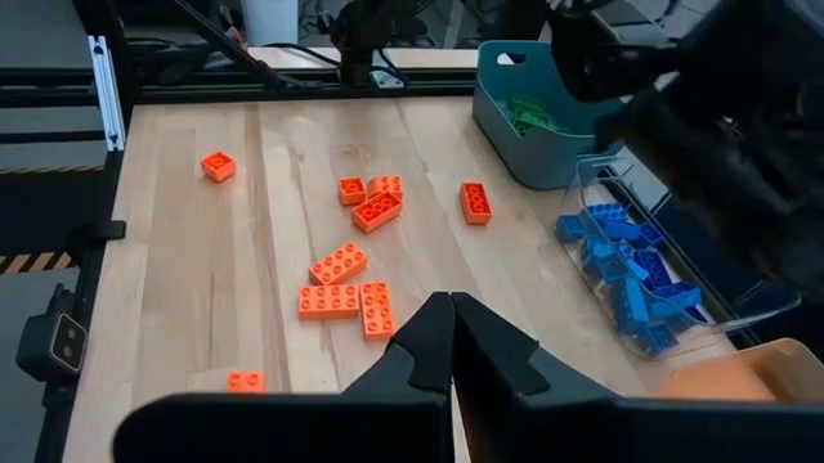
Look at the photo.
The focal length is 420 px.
### Quick question, how long is the orange brick located at (341,264) (millimeters)?
67 millimetres

### Tell me if the orange brick located at (341,264) is wider than 72 millimetres. Write 1 for yes and 0 for no.
0

### Can you tell how far the orange-red block located at (473,194) is from the camera (millimeters)?
600 millimetres

### What's the 3D distance the orange brick located at (341,264) to the orange-red block located at (473,194) (millimeters)?
221 millimetres

